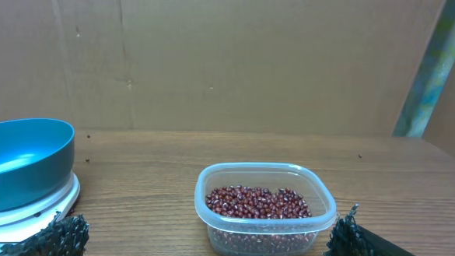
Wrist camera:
Tell me: which way should the gripper move sideways to line up with the blue bowl seen at (19,150), left or right?
left
Does forward motion of 10 centimeters put the gripper's fingertips on the far side of the point level with the blue bowl seen at (19,150)?
no
